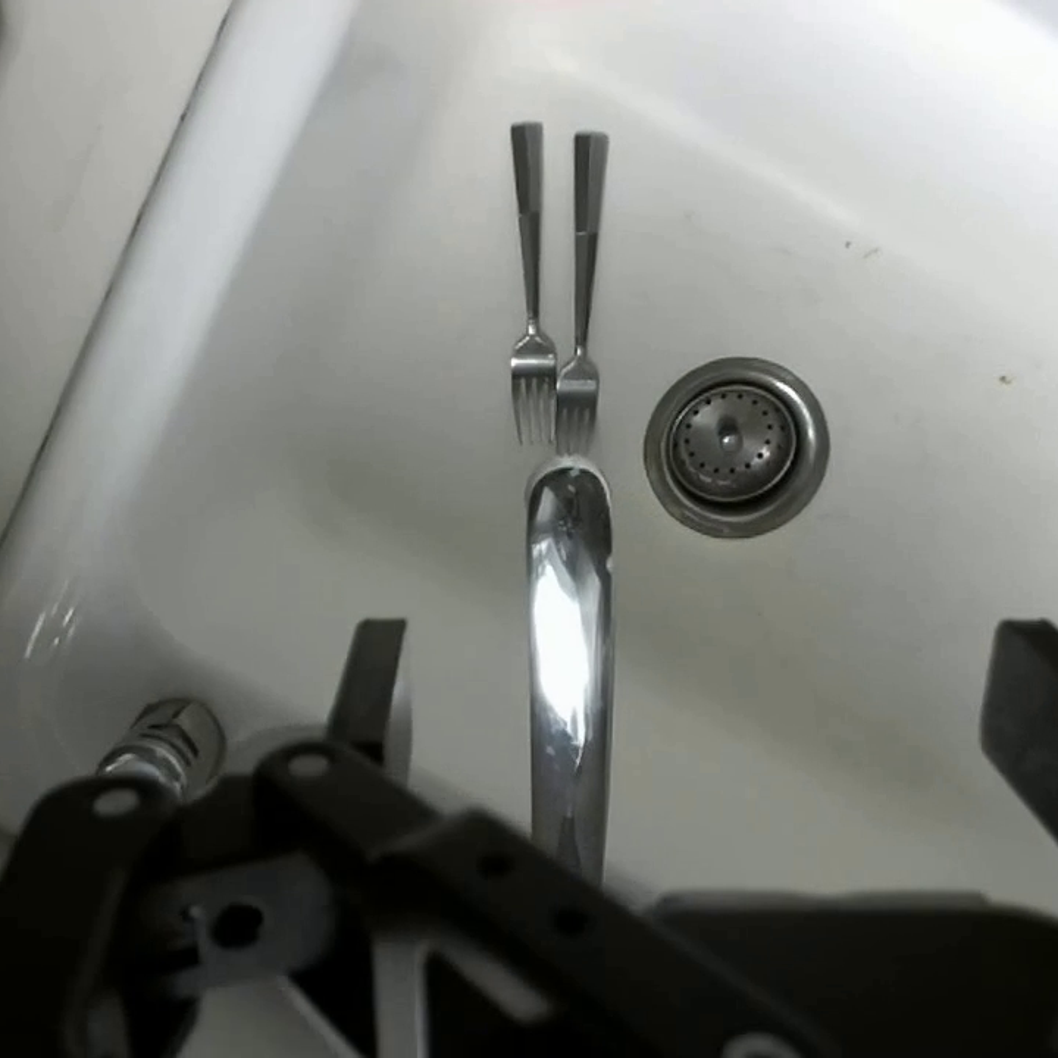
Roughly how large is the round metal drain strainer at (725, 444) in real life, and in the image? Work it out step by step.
Actual size ~ 7.7 cm
Edge pixels: (670, 444), (794, 444)
Size in the image = 794 - 670 = 124 px
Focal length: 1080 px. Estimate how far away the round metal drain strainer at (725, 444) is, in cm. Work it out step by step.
Depth = focal length * actual size / size in the image = 1080 * 7.7 / 124 = 67.1 cm
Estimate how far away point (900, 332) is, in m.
0.652
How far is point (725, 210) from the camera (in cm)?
64.1
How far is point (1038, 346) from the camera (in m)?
0.646
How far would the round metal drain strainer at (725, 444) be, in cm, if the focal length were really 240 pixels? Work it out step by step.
Depth = focal length * actual size / size in the image = 240 * 7.7 / 124 = 14.9 cm
